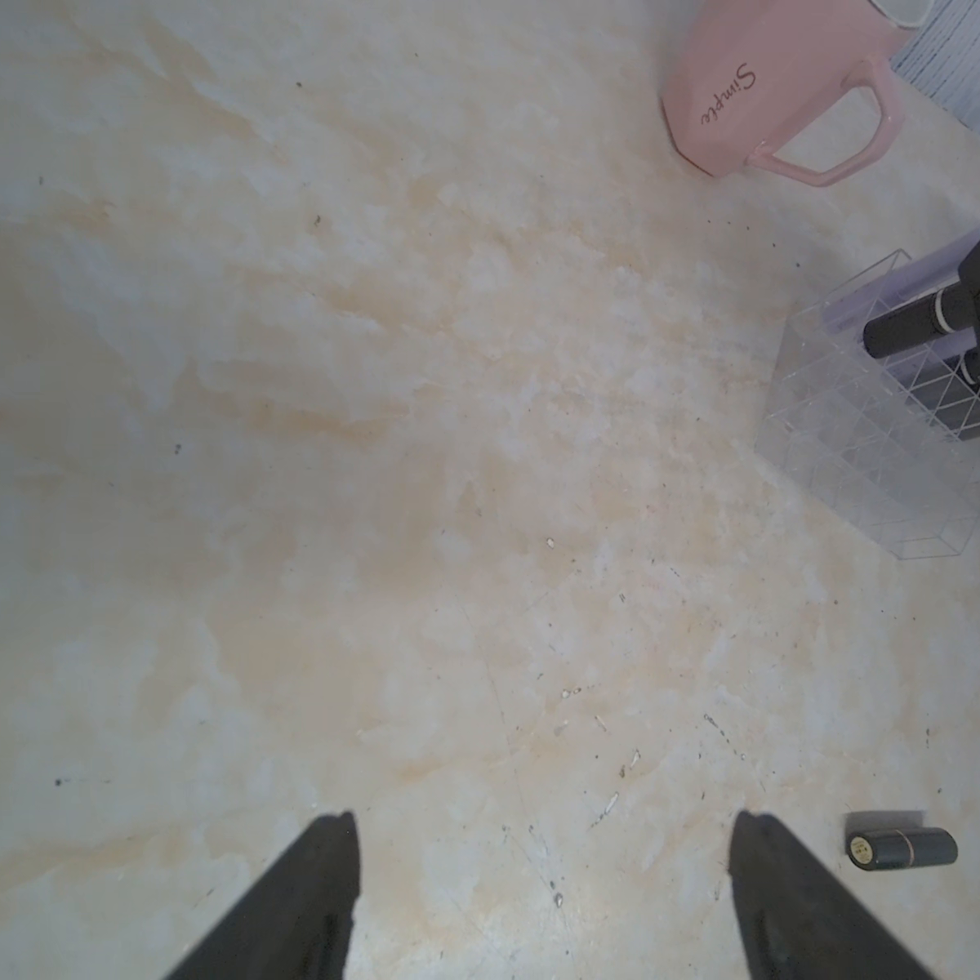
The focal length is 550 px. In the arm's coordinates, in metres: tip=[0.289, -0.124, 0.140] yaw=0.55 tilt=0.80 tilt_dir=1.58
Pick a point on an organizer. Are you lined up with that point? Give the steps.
Organizer: at (856, 441)
Going straight down, the gripper lands at: (371, 724)
Error right in the picture ≈ 0.304 m
Error up in the picture ≈ 0.147 m
Picture right, in the arm's axes = (cos(yaw), sin(yaw)) = (cos(0.55), sin(0.55)) = (0.853, 0.523)
Picture up, in the arm's axes = (-sin(yaw), cos(yaw)) = (-0.523, 0.853)
Move = error right × picture right + error up × picture up = 0.304 × (0.853, 0.523) + 0.147 × (-0.523, 0.853) = (0.182, 0.284) m
New position = tip + move = (0.289, -0.124) + (0.182, 0.284) = (0.471, 0.160) m
Length of the move = √(0.182² + 0.284²) = 0.337 m
Lined up (within 0.02 m)? 0.337 ≥ 0.02, so no
